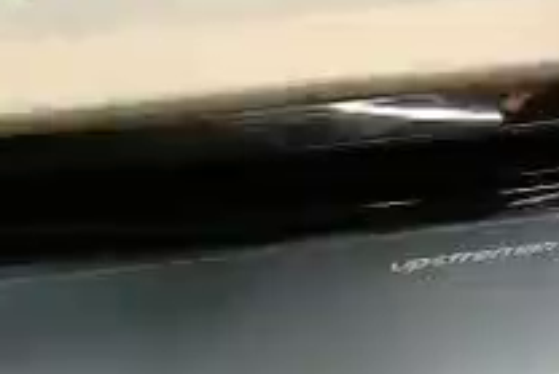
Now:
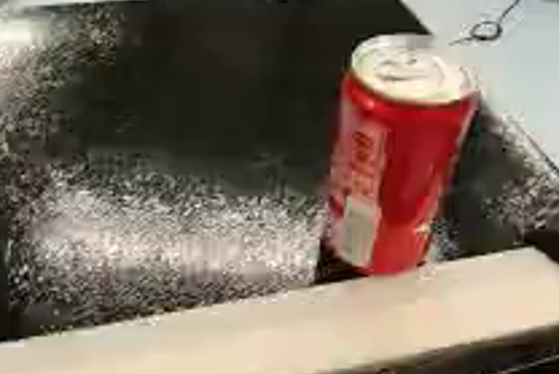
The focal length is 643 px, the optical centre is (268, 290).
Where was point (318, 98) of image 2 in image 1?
out of view
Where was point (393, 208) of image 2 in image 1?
out of view
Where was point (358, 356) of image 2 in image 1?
out of view
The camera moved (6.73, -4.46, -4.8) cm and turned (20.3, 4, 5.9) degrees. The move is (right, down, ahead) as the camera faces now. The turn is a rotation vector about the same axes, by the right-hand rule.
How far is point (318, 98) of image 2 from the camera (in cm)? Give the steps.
Same point in image 1: out of view, so can't triangulate
Estimated depth ≈ 44.0 cm
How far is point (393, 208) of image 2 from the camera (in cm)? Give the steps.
Same point in image 1: out of view, so can't triangulate
Estimated depth ≈ 29.3 cm
